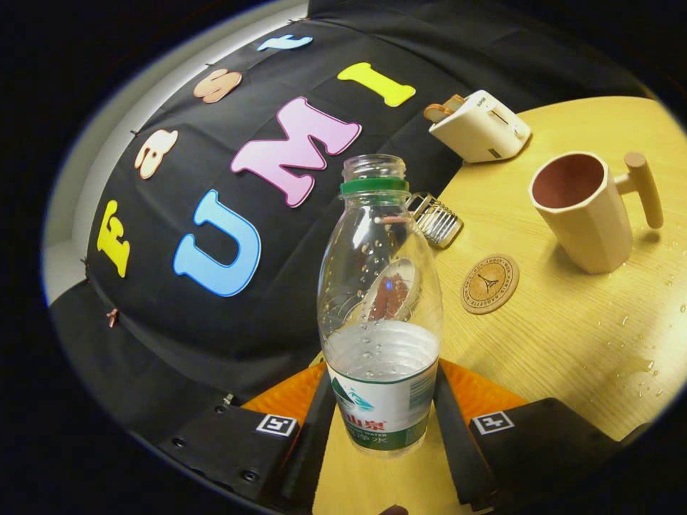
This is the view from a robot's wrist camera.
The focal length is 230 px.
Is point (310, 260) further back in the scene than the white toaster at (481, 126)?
yep

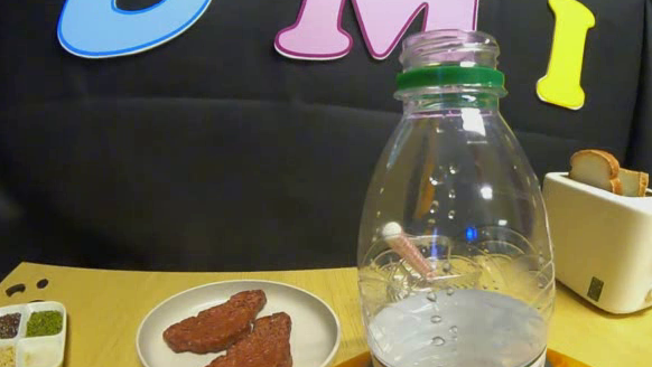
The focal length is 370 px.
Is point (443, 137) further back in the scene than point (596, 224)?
nope

